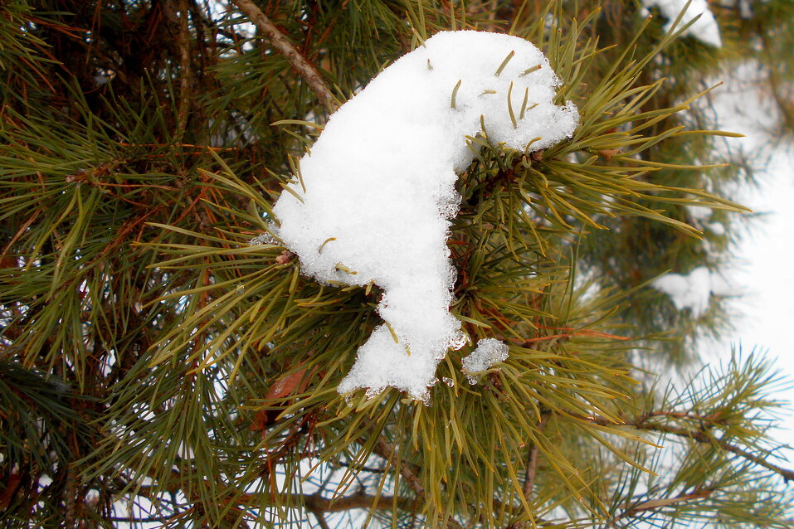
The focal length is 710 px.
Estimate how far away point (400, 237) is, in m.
0.255
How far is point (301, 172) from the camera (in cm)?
26.6
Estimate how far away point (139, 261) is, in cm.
35.5
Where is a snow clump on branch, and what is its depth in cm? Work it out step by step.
Location: (413, 191)
Edge pixels: (338, 390), (482, 34)
Size in pixels = √((482 - 338)² + (390 - 34)²) = 384 px
True size ≈ 14.0 cm
Distance from the camera = focal length × true size / size in pixels = 710 × 14.0 / 384 = 25.9 cm
